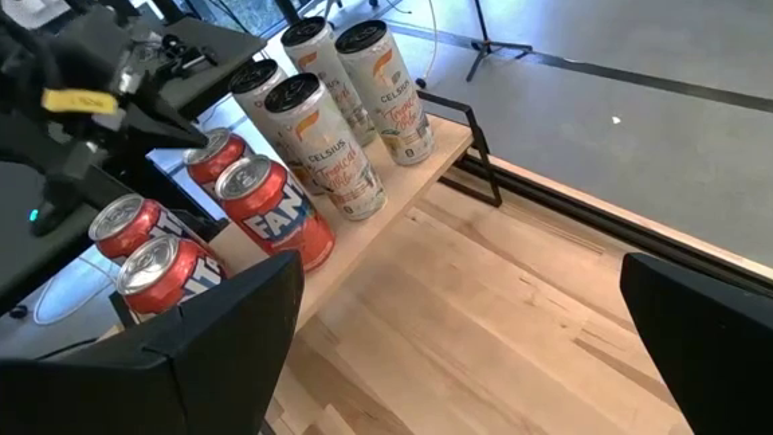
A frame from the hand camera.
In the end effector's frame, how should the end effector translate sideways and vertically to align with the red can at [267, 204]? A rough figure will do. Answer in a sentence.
The alignment correction needed for the red can at [267, 204] in the gripper frame is 6 inches to the left and 3 inches down.
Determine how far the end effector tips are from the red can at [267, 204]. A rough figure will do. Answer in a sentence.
From the fingertips, the distance to the red can at [267, 204] comes to 12 inches.
